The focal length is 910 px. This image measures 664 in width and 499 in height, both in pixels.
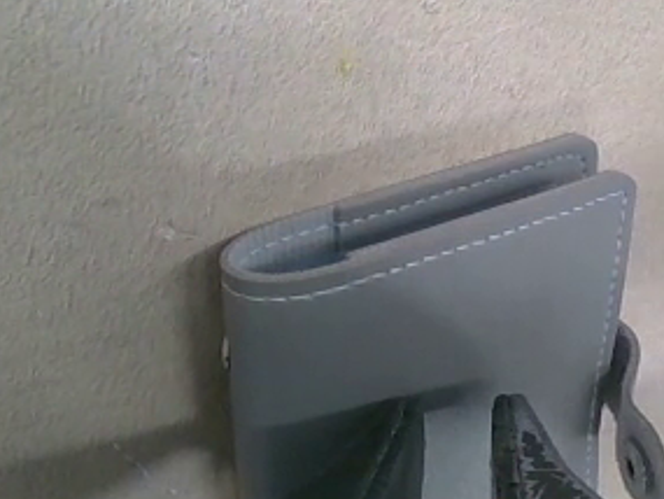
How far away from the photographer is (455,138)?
0.152 m

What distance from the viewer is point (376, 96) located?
140 mm

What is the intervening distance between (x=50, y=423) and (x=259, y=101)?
0.172ft

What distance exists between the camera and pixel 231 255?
132mm

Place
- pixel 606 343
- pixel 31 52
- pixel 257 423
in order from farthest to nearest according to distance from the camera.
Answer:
pixel 606 343 → pixel 257 423 → pixel 31 52

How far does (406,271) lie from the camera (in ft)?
0.436

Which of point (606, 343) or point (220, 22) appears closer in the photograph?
point (220, 22)

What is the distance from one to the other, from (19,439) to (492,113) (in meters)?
0.088

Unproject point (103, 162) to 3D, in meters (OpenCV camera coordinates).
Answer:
(-0.028, -0.011, 0.121)

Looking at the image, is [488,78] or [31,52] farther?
[488,78]

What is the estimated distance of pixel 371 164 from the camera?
0.144m

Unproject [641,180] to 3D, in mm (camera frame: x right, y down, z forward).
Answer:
(66, -15, 186)

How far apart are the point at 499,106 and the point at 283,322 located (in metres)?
0.056

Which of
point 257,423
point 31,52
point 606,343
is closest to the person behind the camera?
point 31,52

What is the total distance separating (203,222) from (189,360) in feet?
0.072

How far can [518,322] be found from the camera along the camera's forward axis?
150 mm

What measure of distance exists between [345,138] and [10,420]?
2.37 inches

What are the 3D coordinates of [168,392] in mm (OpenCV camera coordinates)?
(-23, 21, 141)

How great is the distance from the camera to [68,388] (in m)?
0.131

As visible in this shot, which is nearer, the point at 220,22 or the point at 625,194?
the point at 220,22

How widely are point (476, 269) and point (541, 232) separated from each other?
1.3 cm

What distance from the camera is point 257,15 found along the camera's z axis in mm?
124

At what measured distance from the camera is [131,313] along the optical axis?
0.432 ft
